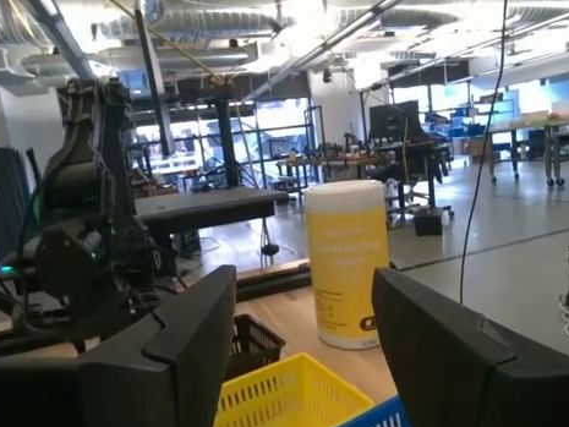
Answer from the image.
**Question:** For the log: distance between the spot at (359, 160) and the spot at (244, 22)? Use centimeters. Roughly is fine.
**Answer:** 191

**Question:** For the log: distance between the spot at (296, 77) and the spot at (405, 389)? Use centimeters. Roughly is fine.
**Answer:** 538

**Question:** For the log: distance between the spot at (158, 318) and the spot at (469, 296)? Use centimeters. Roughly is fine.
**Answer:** 295

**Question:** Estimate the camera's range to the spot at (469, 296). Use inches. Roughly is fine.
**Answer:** 105

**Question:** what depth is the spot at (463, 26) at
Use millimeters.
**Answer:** 5087

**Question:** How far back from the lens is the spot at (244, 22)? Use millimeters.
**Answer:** 4186

